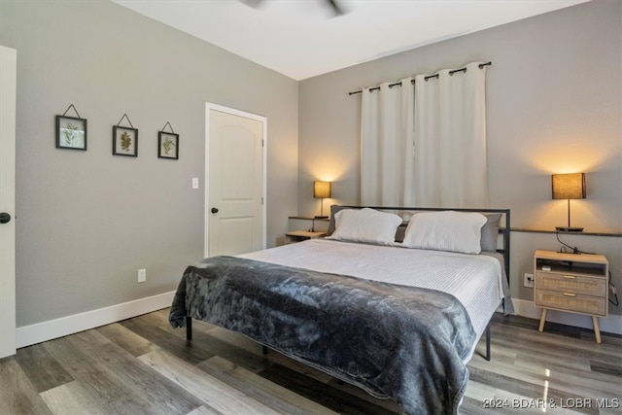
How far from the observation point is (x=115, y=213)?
2801mm

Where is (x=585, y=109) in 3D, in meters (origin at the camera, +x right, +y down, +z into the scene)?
(2.36, -0.84, 2.79)

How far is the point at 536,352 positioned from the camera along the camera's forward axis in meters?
2.27

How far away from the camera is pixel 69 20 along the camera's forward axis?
2512mm

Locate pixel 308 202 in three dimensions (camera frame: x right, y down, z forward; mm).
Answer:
(-35, -69, 4637)

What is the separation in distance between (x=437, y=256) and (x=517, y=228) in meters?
1.01

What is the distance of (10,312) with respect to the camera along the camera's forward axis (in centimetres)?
215

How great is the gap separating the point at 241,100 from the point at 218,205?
130cm

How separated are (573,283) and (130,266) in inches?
143

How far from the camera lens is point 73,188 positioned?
8.41 feet

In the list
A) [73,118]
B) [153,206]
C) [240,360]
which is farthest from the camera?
[153,206]

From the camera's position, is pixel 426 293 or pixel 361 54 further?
pixel 361 54

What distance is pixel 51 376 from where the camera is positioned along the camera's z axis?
1943 mm

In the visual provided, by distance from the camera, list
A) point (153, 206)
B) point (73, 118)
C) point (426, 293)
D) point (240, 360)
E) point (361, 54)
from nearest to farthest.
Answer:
point (426, 293), point (240, 360), point (73, 118), point (153, 206), point (361, 54)

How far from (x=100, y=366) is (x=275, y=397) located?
1.18m

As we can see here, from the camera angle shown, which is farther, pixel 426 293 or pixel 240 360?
pixel 240 360

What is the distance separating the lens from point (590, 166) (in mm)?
2771

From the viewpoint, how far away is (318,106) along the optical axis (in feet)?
14.8

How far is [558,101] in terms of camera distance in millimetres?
2902

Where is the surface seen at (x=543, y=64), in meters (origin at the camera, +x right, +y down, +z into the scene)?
(2.12, -1.30, 2.96)

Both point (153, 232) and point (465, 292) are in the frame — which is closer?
point (465, 292)

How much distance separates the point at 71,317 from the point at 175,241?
1030mm

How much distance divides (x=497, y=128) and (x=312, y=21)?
207cm
